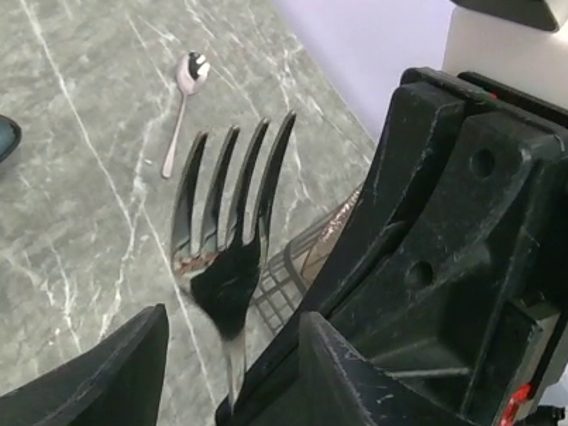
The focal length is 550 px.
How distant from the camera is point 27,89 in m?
0.51

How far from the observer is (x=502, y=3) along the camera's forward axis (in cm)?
15.2

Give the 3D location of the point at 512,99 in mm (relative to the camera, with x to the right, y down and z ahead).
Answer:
(64, -32, 161)

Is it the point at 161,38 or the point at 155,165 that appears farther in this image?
the point at 161,38

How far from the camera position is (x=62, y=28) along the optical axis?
0.56 metres

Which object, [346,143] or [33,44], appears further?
[346,143]

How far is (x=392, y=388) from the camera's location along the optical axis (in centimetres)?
9.1

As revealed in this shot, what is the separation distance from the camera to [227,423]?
16.5 centimetres

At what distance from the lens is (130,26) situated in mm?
615

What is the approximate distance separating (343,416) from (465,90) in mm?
111

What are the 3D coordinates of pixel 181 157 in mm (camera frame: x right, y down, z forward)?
(-108, -58, 581)

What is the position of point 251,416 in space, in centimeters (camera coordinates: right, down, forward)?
(-1.0, 6.1, 16.2)

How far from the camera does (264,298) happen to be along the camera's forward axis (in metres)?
0.56

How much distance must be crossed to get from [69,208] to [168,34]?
264 millimetres

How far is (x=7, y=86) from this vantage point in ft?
1.62

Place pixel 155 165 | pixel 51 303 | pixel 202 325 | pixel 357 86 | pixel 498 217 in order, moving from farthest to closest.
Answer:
pixel 357 86 → pixel 155 165 → pixel 202 325 → pixel 51 303 → pixel 498 217

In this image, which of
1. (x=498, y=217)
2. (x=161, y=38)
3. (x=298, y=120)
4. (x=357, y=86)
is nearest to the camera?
(x=498, y=217)

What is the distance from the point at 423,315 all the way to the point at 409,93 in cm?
6.5

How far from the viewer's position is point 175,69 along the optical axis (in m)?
0.63

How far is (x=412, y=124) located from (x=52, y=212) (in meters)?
0.39

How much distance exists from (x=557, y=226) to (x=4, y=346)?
392mm

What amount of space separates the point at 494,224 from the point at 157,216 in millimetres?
430

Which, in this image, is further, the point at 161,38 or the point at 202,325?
the point at 161,38
